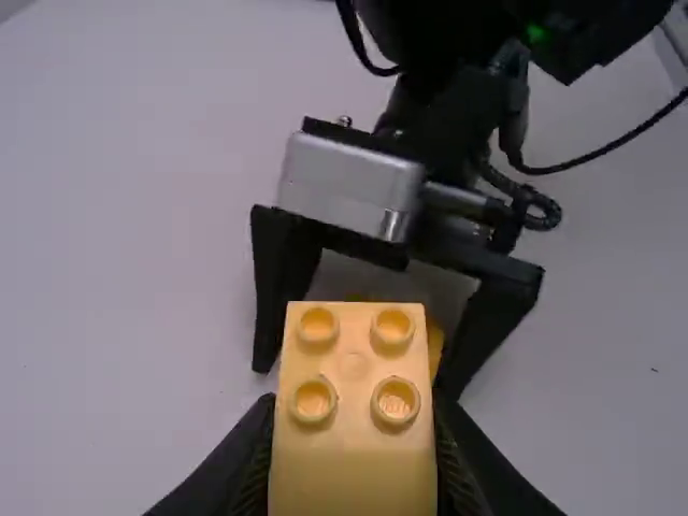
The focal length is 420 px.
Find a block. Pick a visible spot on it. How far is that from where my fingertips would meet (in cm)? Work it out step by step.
Where the fingertips would meet: pixel (355, 414), depth ≈ 9.5 cm
Block: pixel (355, 432), depth ≈ 8.3 cm
Ahead = object depth - fingertip depth = 8.3 - 9.5 = -1.2 cm
Right of the fingertips ≈ 0.0 cm
Down from the fingertips ≈ -0.1 cm
Straight-line distance = sqrt(ahead^2 + right^2 + down^2) = sqrt((-1.2)^2 + 0.0^2 + (-0.1)^2) = 1.2 cm
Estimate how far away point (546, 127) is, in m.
0.35
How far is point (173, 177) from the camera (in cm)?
29.4
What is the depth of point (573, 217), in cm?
29.0
